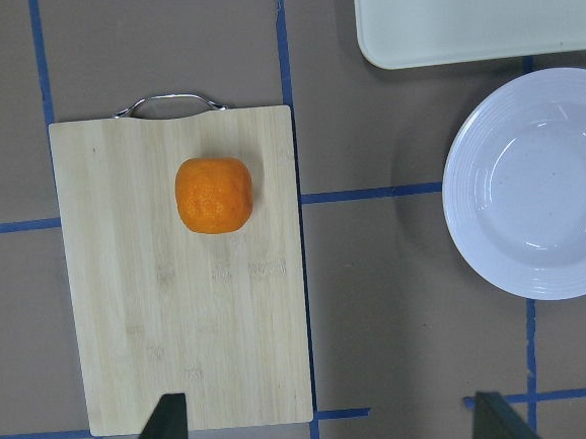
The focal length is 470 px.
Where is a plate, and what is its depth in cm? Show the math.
Position in the image: (526, 183)
Edges: (527, 75), (527, 296)
Size in pixels = 296 − 75 = 221 px
Real size ≈ 21.3 cm
Depth = focal length × real size ÷ size in pixels = 470 × 21.3 ÷ 221 = 45.3 cm
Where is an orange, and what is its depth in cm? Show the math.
Position in the image: (213, 189)
Edges: (175, 196), (251, 196)
Size in pixels = 251 − 175 = 76 px
Real size ≈ 6.7 cm
Depth = focal length × real size ÷ size in pixels = 470 × 6.7 ÷ 76 = 41.4 cm
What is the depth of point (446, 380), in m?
0.512
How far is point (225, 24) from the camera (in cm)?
46.0
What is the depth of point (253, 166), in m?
0.466
